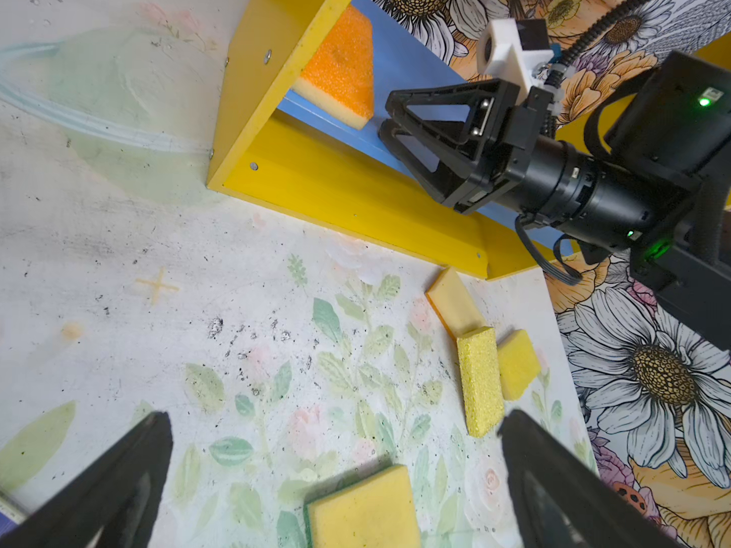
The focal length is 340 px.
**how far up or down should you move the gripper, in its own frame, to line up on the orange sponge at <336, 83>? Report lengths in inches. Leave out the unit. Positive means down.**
-2.8

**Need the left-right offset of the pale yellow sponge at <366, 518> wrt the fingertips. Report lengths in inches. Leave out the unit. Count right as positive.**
1.1

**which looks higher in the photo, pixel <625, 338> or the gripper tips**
pixel <625, 338>

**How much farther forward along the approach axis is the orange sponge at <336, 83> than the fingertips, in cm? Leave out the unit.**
21.7

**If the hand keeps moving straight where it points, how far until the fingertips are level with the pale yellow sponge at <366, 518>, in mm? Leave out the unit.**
108

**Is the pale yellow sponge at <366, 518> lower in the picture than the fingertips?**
yes

